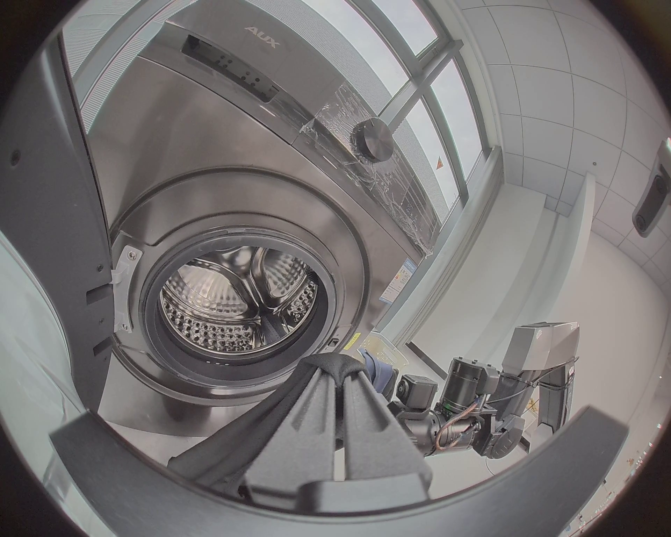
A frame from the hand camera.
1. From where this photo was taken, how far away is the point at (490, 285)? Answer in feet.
6 ft.
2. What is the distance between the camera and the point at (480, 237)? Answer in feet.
7 ft.
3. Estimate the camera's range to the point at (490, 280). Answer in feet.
6 ft.
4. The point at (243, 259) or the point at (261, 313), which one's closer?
The point at (243, 259).
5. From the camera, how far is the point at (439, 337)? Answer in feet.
7 ft.
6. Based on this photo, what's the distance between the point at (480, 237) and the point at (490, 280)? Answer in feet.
2 ft.
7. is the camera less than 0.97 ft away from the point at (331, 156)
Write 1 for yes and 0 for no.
1
